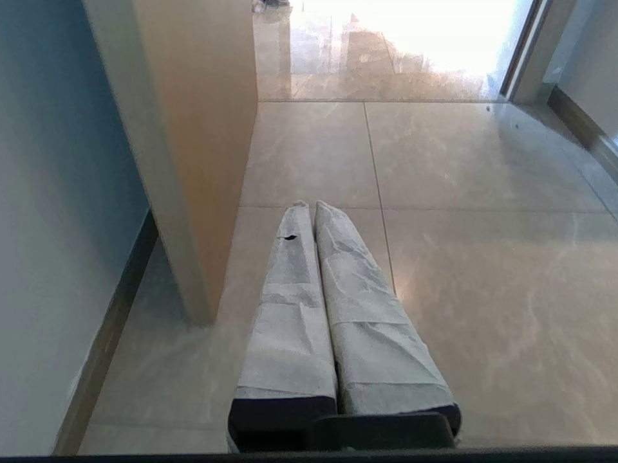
| camera depth of pixel (x=218, y=49) | 871 millimetres |
| pixel (x=599, y=373) distance from viewpoint | 854 millimetres |
| depth of pixel (x=246, y=296) | 956 millimetres |
| estimated 3D distance, pixel (x=561, y=213) to pixel (x=599, y=373) | 481 millimetres |
| pixel (x=543, y=362) distance from lens | 865 millimetres |
| farther object (pixel (x=588, y=382) | pixel (x=561, y=213)) | Pixel (x=561, y=213) |
